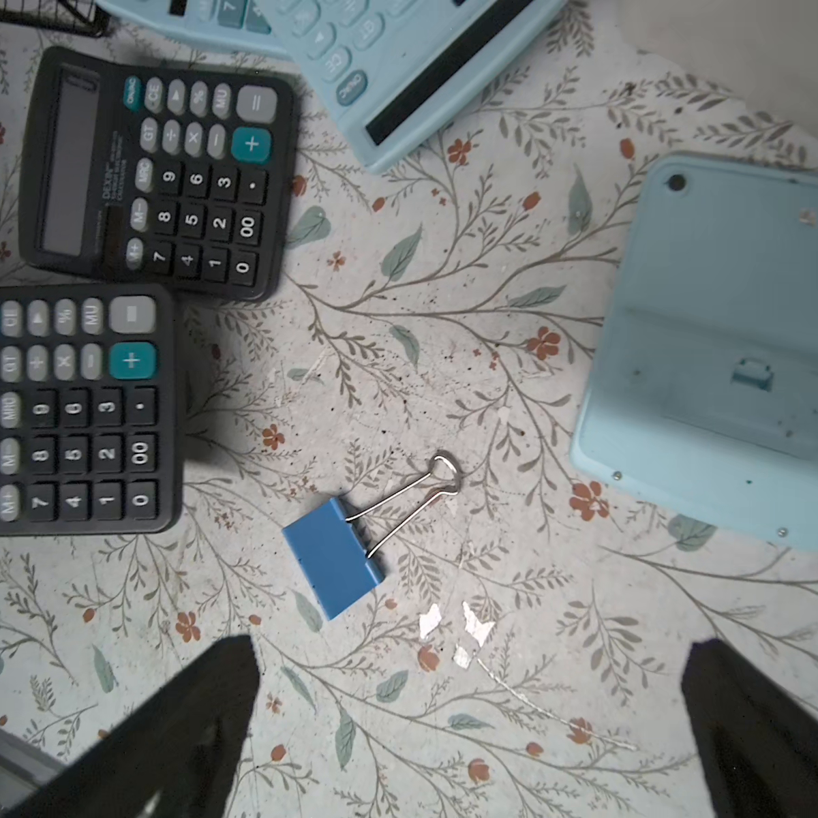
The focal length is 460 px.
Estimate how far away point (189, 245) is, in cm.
26.2
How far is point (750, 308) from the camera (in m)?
0.195
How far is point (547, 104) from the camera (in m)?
0.237
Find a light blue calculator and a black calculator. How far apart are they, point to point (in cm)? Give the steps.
Light blue calculator: pixel (396, 61), depth ≈ 22.7 cm
Black calculator: pixel (155, 151), depth ≈ 26.6 cm
Offset across the image ≈ 14.8 cm
Depth offset = 26.6 - 22.7 = 3.9 cm
Distance = √(offset across the image² + depth offset²) = √(14.8² + 3.9²) = 15.3 cm
